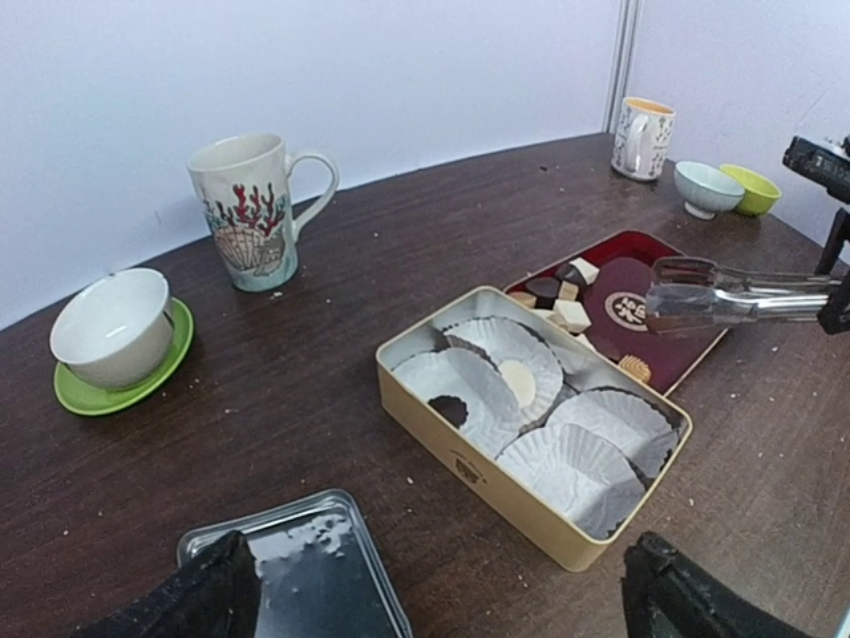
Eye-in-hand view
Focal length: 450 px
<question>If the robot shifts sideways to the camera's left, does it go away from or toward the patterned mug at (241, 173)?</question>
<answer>toward</answer>
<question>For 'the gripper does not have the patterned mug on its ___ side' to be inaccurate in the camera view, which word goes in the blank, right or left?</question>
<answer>left</answer>
